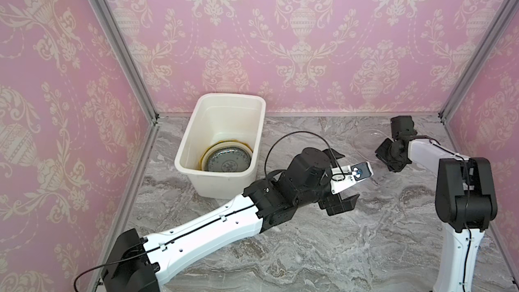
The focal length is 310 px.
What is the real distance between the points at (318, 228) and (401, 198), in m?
0.299
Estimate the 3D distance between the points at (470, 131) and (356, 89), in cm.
44.9
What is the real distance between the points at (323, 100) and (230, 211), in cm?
81.4
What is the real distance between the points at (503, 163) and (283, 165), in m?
0.702
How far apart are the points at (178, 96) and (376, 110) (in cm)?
81.0
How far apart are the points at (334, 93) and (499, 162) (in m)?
0.597
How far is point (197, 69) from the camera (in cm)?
110.5
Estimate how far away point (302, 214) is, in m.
0.963
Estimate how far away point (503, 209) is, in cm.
95.2
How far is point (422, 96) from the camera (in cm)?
121.6
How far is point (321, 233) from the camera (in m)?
0.922
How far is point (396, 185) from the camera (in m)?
1.033
